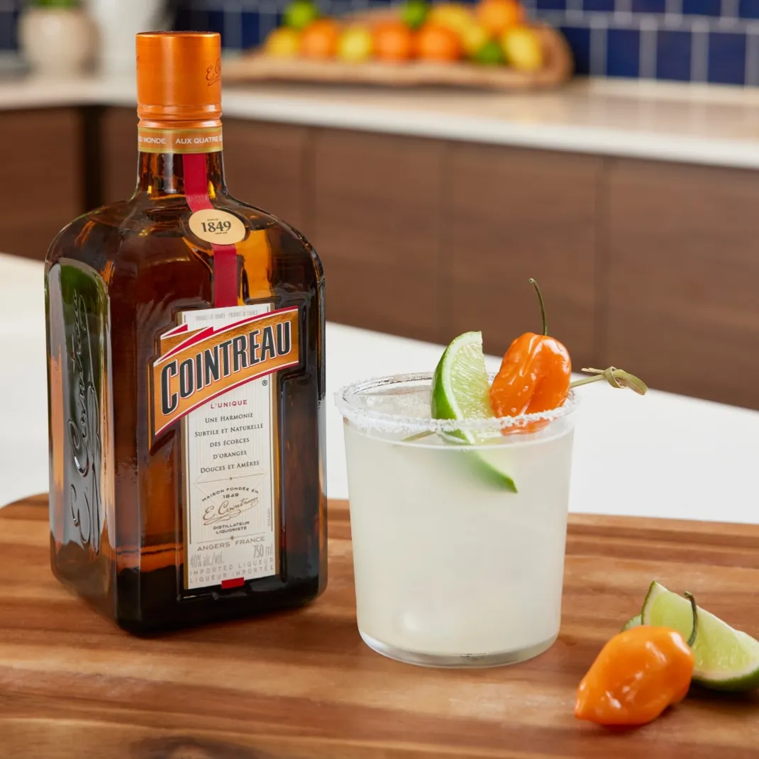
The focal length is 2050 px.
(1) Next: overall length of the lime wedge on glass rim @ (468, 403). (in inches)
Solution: Roughly 2.4 in.
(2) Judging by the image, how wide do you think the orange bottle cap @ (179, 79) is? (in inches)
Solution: Roughly 1.3 in.
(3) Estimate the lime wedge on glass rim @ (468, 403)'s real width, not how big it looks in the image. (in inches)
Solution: Roughly 0.9 in.
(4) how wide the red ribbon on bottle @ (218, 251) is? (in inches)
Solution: Roughly 0.3 in.
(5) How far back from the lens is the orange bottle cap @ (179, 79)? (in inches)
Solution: Roughly 31.7 in.
